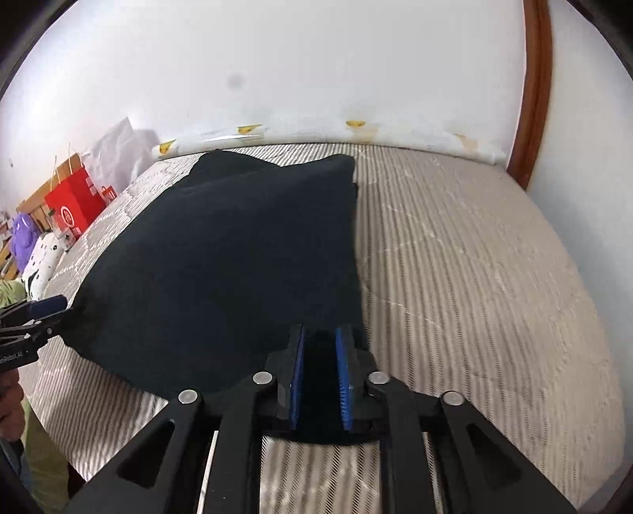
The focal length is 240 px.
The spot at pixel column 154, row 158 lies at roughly 19.2 inches from the camera.
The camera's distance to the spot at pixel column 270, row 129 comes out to 18.0 inches.
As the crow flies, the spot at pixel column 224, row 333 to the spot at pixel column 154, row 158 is 24.0 inches.
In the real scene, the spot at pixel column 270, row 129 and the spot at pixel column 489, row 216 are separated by 17.6 inches, point to point.
